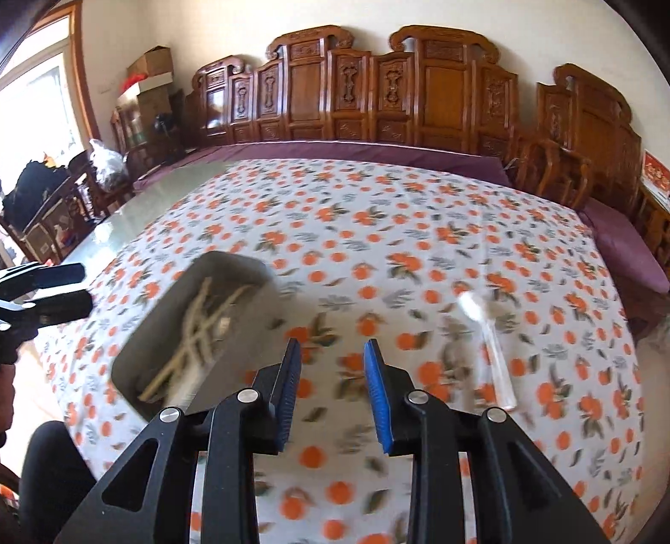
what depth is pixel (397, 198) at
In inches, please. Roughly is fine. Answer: Approx. 19 inches.
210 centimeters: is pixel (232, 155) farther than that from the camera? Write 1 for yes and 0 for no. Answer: 0
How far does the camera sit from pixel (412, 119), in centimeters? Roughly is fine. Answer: Approx. 104 centimeters.
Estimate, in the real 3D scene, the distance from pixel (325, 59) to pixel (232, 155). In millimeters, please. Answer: Approx. 723 millimeters.
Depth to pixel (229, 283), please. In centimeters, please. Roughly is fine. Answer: Approx. 34 centimeters.
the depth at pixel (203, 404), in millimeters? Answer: Approx. 184 millimeters.
